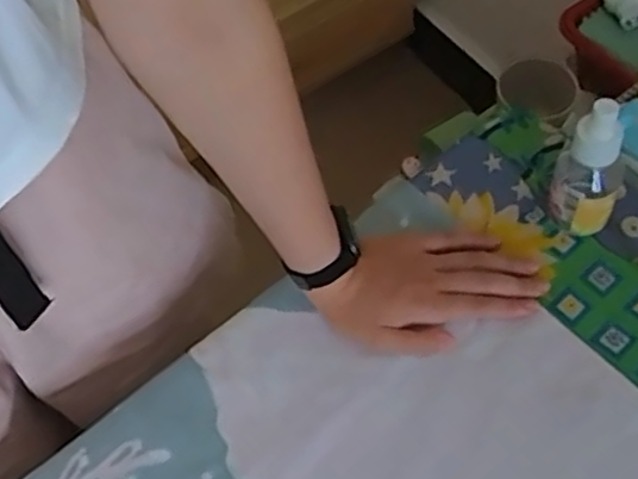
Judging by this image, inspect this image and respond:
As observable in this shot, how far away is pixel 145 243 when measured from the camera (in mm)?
521

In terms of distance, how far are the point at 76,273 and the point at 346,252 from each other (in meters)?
0.175

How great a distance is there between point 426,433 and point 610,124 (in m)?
0.225

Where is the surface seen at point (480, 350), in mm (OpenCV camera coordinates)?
(107, 74, 478)

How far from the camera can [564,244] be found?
0.529m

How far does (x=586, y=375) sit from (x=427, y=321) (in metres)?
0.109

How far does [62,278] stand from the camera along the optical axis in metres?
0.491

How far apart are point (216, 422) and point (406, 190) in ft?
0.727

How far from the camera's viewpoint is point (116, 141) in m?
0.486

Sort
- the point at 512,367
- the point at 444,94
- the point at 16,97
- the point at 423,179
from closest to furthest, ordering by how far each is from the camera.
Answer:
the point at 16,97 < the point at 512,367 < the point at 423,179 < the point at 444,94

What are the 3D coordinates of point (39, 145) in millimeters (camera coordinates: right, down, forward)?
(-153, -52, 424)

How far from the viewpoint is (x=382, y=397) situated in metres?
0.477

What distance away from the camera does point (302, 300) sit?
0.525m

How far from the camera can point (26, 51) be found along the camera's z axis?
405mm

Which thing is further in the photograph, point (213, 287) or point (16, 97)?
point (213, 287)

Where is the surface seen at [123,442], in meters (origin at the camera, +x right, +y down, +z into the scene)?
(-0.127, 0.133, 0.499)

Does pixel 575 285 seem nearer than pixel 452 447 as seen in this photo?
No

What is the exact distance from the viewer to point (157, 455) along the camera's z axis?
19.46 inches

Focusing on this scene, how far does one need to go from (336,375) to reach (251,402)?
0.196ft

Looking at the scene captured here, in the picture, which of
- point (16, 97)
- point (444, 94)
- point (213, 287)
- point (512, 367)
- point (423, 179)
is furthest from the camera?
point (444, 94)

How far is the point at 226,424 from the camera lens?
19.65 inches

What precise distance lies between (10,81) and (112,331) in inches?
8.53
